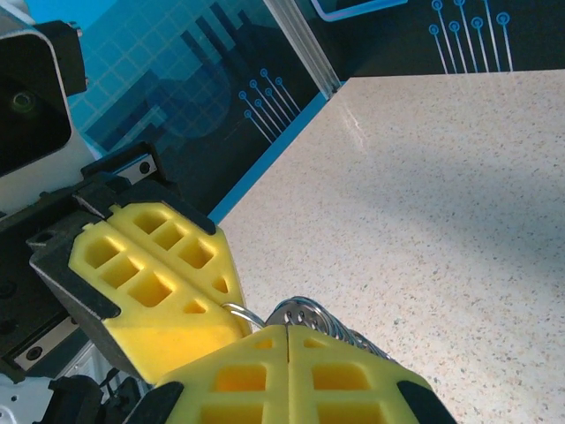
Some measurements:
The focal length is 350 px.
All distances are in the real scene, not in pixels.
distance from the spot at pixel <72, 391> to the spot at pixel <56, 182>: 41.8 centimeters.
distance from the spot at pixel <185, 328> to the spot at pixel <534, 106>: 54.3 centimeters.
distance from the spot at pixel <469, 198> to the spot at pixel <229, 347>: 43.2 centimeters.
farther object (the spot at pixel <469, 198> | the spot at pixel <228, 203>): The spot at pixel <228, 203>.
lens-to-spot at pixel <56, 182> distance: 13.5 centimeters.
